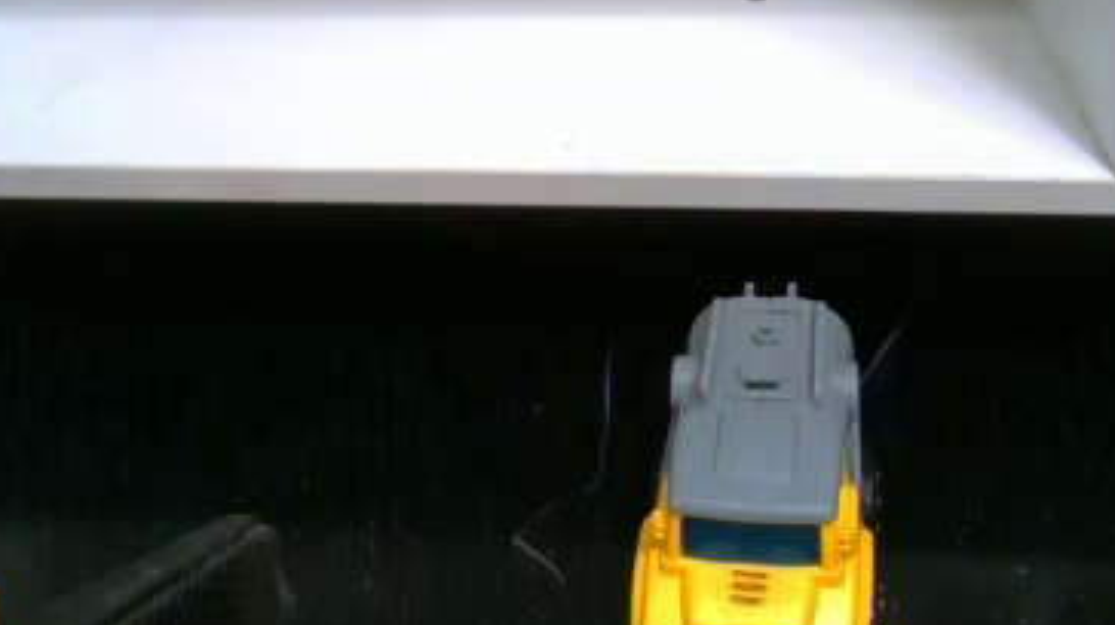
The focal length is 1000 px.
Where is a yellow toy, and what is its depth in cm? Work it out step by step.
Position in the image: (755, 549)
Edge pixels: (657, 503), (869, 513)
Size in the image = √((869 - 657)² + (513 - 503)²) = 212 px
True size ≈ 5.1 cm
Depth = focal length × true size / size in the image = 1000 × 5.1 / 212 = 24.1 cm
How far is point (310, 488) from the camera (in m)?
0.33
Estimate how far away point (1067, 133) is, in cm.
31.0
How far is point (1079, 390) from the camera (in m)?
0.36
